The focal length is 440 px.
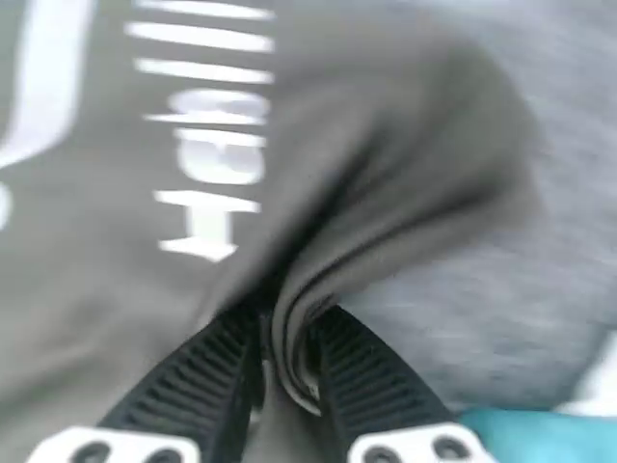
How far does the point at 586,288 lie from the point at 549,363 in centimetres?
2.7

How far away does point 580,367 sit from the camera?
0.143 m

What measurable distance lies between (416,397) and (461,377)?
63 mm

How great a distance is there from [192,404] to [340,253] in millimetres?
62

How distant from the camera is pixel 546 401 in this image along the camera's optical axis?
14.8 centimetres

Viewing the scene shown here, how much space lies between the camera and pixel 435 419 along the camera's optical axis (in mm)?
84

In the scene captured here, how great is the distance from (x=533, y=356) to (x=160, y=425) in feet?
0.384

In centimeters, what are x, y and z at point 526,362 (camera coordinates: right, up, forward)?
(7.2, -4.4, 14.2)

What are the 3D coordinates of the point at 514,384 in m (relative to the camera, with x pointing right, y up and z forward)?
(0.069, -0.052, 0.145)

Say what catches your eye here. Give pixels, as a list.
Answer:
- dark shirt (318, 193)

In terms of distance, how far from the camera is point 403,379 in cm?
9.5

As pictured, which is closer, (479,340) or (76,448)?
(76,448)

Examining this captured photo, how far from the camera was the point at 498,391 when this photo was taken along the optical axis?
14.6 centimetres

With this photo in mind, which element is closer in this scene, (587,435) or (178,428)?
(178,428)

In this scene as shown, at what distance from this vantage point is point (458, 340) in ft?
0.457

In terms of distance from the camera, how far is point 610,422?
14.0 cm

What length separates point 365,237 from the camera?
131 mm

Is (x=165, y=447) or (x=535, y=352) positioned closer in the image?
(x=165, y=447)
